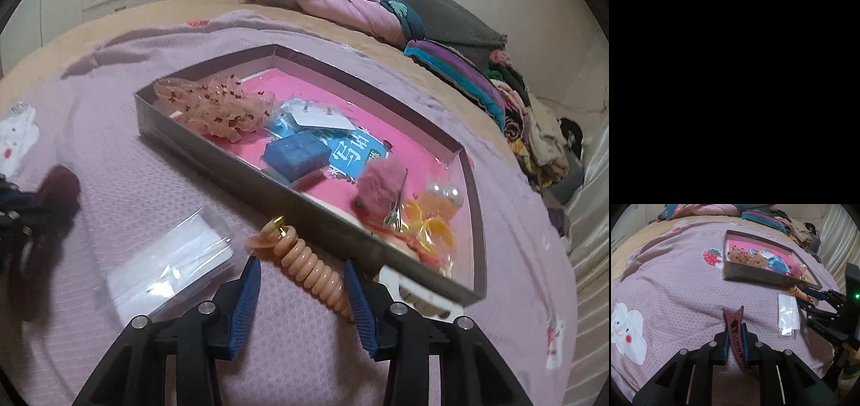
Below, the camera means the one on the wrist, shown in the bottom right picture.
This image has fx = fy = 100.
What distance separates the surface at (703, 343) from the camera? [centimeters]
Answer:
10.6
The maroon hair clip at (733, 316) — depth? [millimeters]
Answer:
121
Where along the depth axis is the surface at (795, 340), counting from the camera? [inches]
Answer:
5.2
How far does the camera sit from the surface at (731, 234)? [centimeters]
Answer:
27.4
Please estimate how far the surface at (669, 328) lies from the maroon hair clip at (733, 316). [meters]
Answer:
0.090
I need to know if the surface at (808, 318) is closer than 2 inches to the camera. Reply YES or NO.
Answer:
NO
